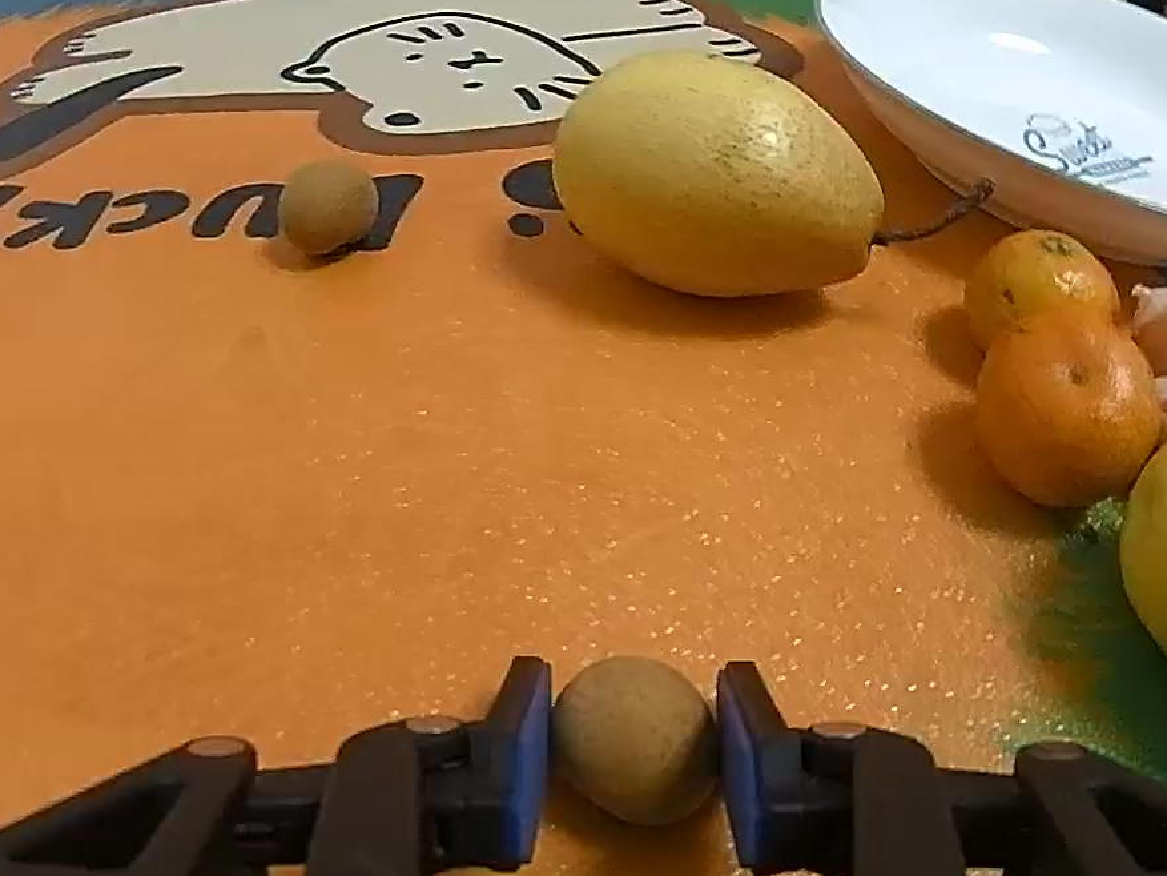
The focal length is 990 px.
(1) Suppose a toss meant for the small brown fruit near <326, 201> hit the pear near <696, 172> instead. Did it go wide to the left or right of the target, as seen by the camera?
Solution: Right.
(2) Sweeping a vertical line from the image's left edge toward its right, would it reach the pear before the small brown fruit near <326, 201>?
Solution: No.
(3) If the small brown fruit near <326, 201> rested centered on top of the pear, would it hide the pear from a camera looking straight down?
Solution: No.
